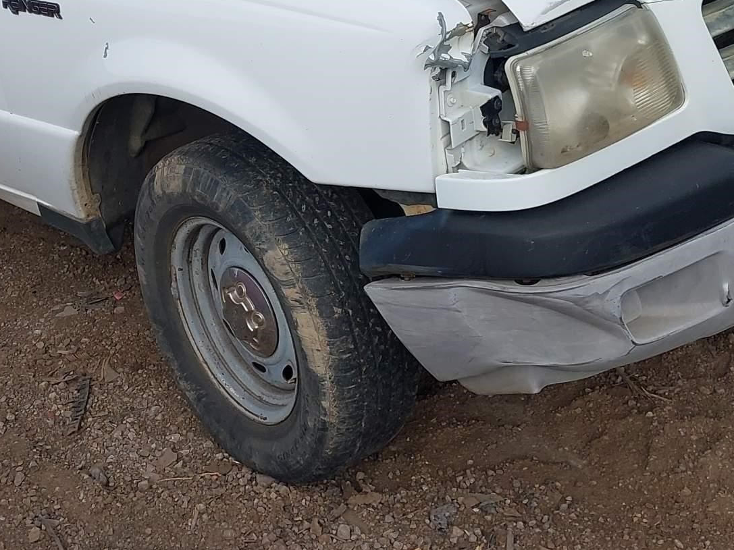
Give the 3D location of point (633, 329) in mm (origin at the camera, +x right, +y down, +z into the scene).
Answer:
(488, 97, 2662)

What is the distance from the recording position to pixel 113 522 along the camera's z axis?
338 cm

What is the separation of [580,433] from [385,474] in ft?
1.52

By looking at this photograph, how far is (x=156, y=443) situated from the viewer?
143 inches

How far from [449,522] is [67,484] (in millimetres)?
981

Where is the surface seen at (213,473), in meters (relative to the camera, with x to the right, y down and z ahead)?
(-0.38, 0.48, 3.49)

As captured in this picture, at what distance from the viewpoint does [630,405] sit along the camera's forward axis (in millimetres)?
3426

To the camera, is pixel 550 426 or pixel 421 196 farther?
pixel 550 426

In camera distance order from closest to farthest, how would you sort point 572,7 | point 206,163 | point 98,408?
point 572,7
point 206,163
point 98,408

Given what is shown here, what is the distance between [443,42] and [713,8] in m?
0.55

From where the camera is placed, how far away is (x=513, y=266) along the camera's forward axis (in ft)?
8.38

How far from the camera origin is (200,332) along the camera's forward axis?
11.1ft

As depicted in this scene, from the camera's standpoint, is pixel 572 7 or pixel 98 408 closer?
pixel 572 7

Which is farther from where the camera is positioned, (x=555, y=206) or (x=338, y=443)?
(x=338, y=443)

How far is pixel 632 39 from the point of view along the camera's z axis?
2542 mm

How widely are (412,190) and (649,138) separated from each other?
0.44 m

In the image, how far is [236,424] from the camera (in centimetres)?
338

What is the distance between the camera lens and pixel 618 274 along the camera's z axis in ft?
8.41

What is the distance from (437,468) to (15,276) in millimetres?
1818

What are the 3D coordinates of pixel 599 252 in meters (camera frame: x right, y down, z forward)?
(0.41, -0.04, 2.54)

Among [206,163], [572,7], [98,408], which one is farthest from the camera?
[98,408]

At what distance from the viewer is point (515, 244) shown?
2538 millimetres

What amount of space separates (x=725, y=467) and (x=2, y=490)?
173 centimetres
